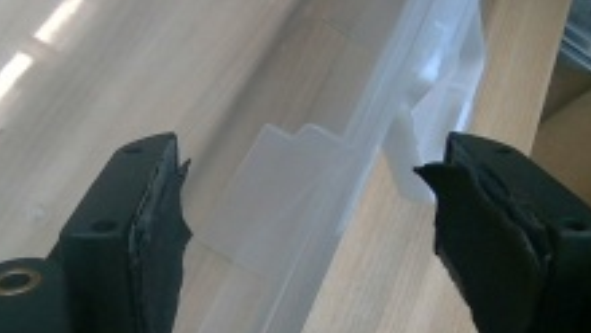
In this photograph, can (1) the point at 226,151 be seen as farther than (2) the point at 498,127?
No

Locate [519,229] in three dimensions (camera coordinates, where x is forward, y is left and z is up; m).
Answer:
(0.084, -0.032, -0.009)

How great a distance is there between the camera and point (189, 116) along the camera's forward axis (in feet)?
0.755

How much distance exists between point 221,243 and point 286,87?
2.97 inches

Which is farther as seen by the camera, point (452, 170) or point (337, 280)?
point (337, 280)

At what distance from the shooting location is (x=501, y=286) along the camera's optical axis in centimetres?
8.9

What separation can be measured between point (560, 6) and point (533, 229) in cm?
28.8

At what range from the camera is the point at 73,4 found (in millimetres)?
233

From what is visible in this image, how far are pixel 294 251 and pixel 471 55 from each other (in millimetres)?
117

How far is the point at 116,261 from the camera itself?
0.247ft

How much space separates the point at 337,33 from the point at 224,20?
0.172 feet

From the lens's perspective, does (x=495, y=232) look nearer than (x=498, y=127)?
Yes

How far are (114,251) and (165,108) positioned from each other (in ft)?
0.521

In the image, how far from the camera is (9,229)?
19.2 centimetres

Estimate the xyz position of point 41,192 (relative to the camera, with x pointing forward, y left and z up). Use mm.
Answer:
(200, 89, -9)

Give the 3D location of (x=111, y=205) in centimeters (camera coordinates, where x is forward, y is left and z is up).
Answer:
(8.3, 2.7, -0.6)

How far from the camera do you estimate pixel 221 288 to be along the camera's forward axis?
0.207 meters

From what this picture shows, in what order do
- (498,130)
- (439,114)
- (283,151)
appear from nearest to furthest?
(283,151) → (439,114) → (498,130)

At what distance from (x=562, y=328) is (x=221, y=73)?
186 mm

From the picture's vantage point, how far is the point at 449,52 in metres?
0.148

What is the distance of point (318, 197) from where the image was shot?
130 mm

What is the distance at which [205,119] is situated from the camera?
0.232 metres

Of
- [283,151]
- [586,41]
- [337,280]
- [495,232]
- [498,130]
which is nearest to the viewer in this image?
[495,232]
